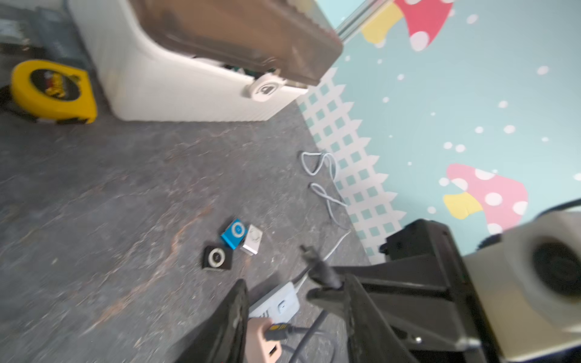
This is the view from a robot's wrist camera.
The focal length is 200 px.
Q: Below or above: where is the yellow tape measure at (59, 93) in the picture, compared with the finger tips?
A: above
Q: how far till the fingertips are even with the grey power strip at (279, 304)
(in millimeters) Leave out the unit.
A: 130
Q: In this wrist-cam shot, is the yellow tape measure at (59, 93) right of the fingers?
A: nope
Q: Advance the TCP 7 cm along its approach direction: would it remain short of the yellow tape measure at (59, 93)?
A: yep
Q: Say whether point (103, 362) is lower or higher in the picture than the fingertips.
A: lower
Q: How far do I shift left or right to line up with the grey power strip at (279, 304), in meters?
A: left: 0.021
